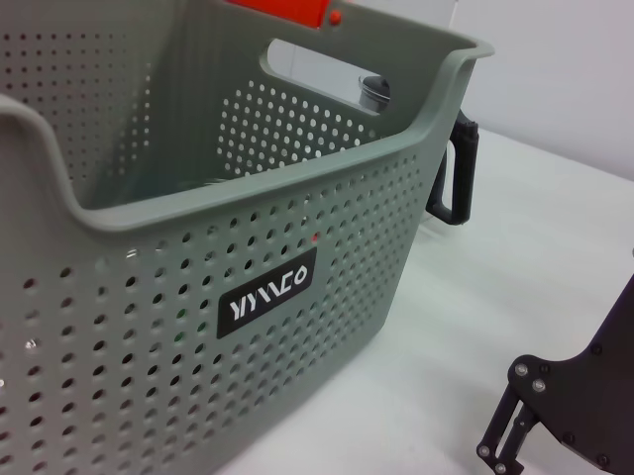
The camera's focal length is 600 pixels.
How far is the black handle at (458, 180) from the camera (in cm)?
53.5
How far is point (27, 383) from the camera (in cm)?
17.5
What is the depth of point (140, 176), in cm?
48.3
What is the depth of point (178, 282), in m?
0.202
